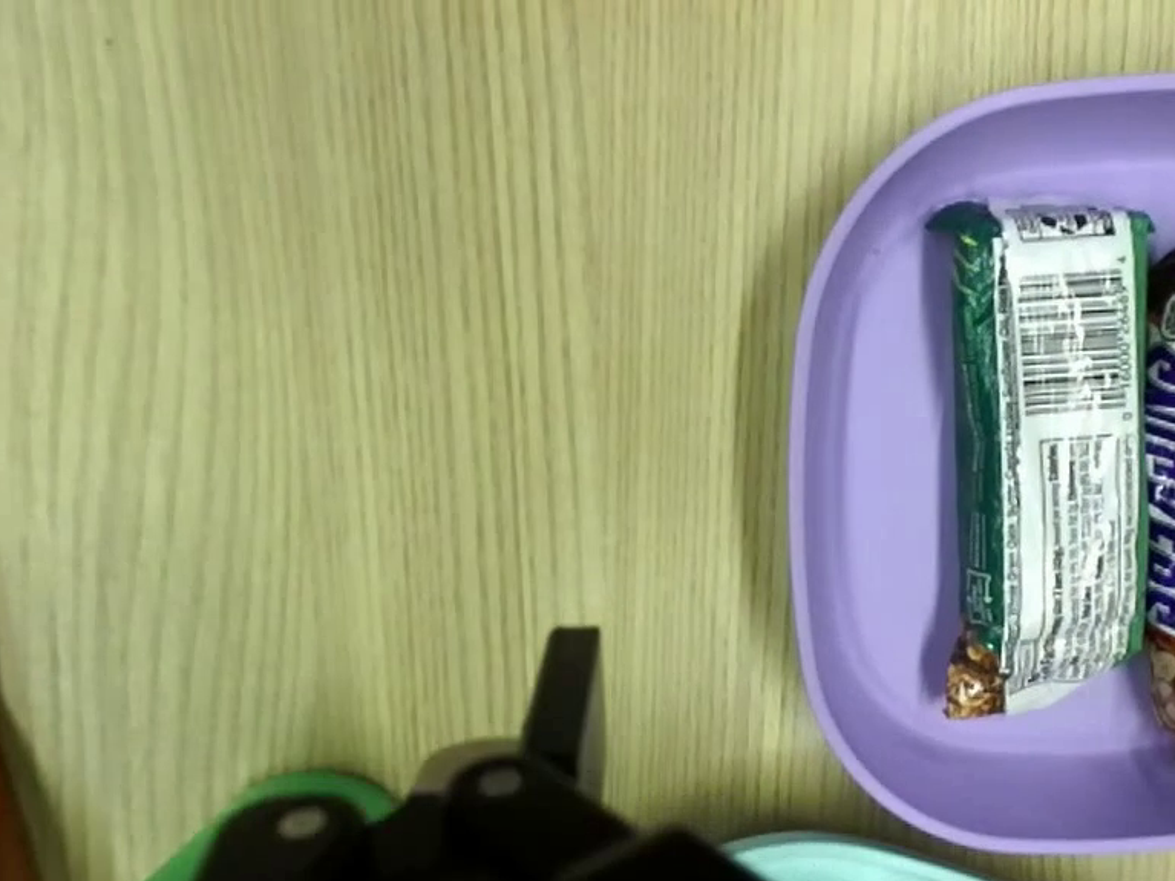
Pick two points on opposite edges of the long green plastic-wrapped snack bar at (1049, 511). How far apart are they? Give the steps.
Real span ≈ 12.2 cm
Edges: (1040, 208), (1055, 696)
Apparent span = √((1055 − 1040)² + (696 − 208)²) = 488 px
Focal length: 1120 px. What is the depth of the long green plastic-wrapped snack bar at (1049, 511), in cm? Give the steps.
Depth = focal length × real span ÷ apparent span = 1120 × 12.2 ÷ 488 = 28.0 cm
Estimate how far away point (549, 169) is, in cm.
26.5
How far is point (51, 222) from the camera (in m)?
0.257
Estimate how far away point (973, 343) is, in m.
0.264
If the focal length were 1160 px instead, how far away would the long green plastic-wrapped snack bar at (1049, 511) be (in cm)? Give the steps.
Depth = focal length × real span ÷ apparent span = 1160 × 12.2 ÷ 488 = 29.0 cm
